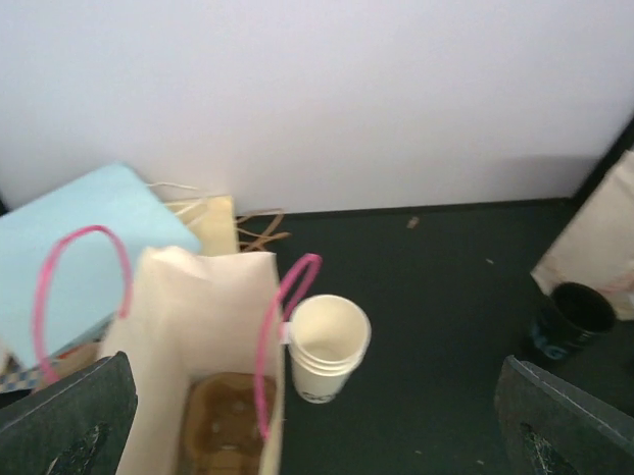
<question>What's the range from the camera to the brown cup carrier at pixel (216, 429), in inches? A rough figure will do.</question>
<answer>19</answer>
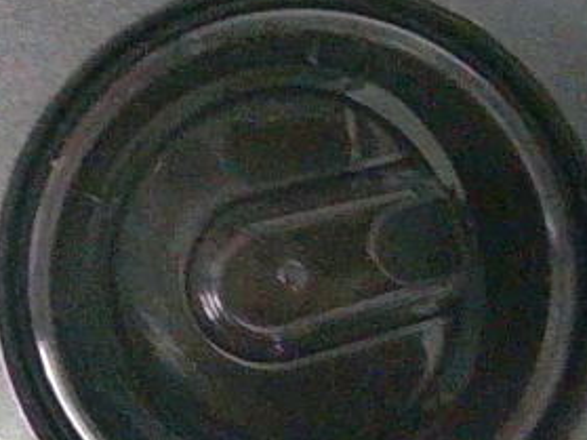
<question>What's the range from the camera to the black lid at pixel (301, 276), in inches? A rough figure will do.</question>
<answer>5</answer>
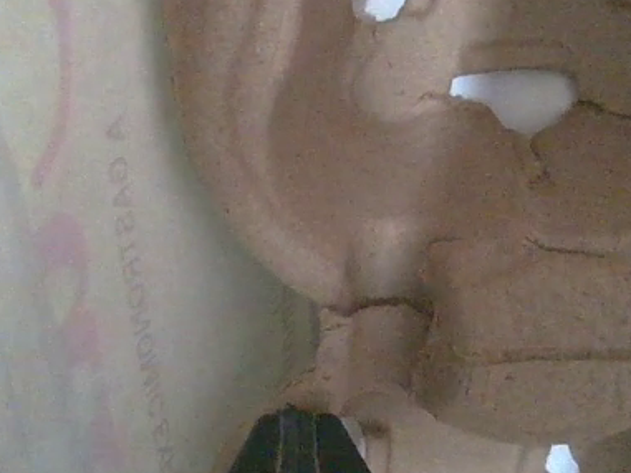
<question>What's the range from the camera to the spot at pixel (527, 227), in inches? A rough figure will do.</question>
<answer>4</answer>
